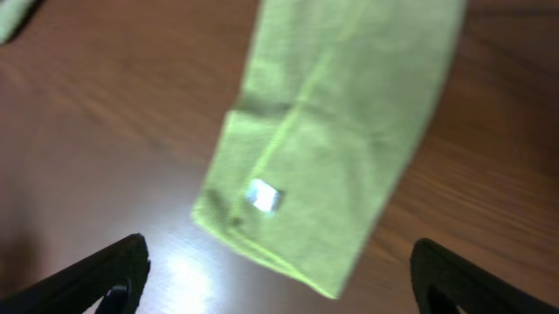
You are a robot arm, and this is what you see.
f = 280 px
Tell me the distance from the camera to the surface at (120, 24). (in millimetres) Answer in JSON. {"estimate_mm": 316}
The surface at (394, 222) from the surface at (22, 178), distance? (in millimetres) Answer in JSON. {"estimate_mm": 410}
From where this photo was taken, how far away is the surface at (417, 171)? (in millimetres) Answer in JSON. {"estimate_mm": 272}
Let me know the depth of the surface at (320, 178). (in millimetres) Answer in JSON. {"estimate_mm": 282}
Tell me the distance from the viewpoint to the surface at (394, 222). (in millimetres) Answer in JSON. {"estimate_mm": 272}
